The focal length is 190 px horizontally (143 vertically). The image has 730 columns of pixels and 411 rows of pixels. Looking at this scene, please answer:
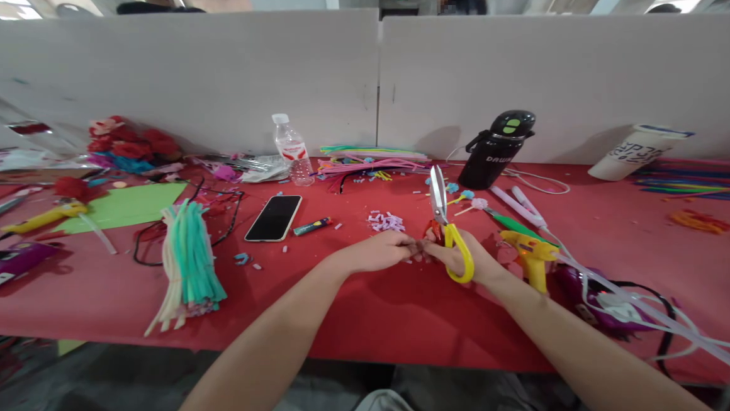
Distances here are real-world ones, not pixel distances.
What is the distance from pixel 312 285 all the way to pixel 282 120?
404mm

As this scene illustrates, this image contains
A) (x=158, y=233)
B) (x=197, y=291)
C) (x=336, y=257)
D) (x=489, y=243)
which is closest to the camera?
(x=336, y=257)

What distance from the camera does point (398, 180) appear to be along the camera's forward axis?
549 millimetres

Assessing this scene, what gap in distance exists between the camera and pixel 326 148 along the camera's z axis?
0.568 m

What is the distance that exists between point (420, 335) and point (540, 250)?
0.224m

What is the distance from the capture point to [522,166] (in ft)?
1.992

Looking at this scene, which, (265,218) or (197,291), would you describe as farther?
(265,218)

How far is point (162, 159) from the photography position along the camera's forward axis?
62.7 cm

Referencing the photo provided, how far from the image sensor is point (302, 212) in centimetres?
45.1

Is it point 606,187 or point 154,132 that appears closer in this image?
point 606,187

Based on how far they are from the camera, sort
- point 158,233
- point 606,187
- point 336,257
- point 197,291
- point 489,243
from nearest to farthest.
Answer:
point 336,257, point 197,291, point 489,243, point 158,233, point 606,187

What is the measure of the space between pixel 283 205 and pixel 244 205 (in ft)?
0.322

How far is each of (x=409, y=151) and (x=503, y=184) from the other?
29.3 cm

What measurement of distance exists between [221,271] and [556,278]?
561mm

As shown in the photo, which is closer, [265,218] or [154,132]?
[265,218]

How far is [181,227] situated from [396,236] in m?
0.393

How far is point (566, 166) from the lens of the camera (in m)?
0.605

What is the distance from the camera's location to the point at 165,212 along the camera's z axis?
1.350 feet

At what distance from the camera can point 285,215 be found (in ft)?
1.430

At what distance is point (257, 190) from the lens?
1.729 ft

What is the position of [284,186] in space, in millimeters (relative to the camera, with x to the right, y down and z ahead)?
(-223, -72, 542)

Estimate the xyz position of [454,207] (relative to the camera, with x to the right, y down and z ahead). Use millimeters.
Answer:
(212, 4, 457)

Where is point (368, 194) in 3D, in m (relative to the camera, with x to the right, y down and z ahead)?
(0.010, -0.039, 0.498)
